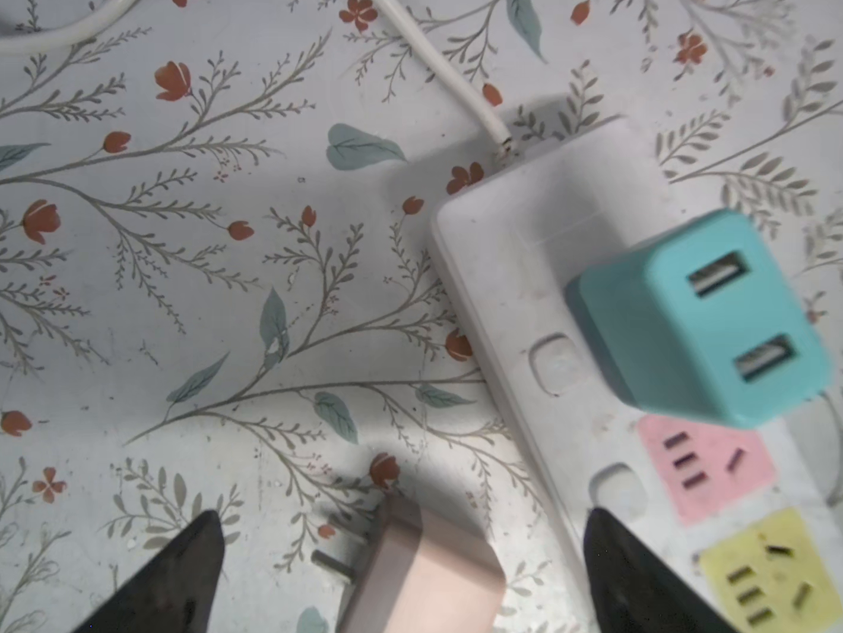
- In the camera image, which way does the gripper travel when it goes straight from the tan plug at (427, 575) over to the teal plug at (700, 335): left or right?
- Right.
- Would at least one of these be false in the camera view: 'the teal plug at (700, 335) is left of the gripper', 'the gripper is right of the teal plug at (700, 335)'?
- Yes.
